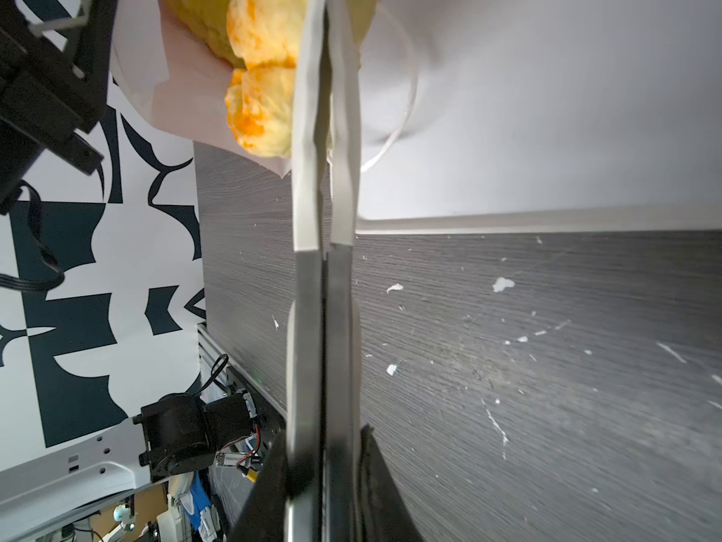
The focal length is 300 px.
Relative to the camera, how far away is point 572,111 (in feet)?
0.477

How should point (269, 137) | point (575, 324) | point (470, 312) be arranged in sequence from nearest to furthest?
point (269, 137) < point (575, 324) < point (470, 312)

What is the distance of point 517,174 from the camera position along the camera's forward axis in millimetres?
163

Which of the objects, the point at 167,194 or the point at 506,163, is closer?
the point at 506,163

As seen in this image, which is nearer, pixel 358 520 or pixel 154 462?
pixel 358 520

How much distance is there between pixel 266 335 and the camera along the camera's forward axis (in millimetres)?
402

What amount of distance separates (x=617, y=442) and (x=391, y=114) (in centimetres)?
20.5

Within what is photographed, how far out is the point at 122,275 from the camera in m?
0.559

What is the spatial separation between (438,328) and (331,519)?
5.81 inches

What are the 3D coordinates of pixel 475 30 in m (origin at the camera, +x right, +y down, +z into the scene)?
(0.059, -0.118, 0.170)

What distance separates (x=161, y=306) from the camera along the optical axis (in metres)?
0.614

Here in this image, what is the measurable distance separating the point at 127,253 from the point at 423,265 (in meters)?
0.622

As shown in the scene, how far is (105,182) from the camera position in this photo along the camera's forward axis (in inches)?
20.67

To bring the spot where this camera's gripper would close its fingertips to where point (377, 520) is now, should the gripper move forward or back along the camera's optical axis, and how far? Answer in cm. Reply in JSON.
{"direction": "back", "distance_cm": 2.7}

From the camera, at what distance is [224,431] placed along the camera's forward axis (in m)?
0.389

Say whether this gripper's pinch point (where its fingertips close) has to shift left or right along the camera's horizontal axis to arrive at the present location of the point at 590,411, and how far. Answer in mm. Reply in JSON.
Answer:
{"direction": "right", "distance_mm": 117}

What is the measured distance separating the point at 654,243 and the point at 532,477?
123 mm

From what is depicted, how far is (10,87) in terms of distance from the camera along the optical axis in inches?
4.29

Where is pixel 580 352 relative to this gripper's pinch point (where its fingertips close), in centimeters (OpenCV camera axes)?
(11.4, -1.6, 6.1)

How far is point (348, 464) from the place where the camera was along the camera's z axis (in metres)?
0.078

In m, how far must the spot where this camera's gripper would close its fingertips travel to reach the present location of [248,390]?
0.401

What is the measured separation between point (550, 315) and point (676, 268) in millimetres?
46

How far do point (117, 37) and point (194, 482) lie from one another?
85.1 centimetres

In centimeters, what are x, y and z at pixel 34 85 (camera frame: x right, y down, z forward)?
(-14.3, -7.7, 11.6)

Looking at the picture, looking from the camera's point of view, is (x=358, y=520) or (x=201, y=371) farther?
(x=201, y=371)

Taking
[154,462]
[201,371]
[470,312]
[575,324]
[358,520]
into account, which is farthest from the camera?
[201,371]

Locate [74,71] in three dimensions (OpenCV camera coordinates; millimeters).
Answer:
(-155, -102, 147)
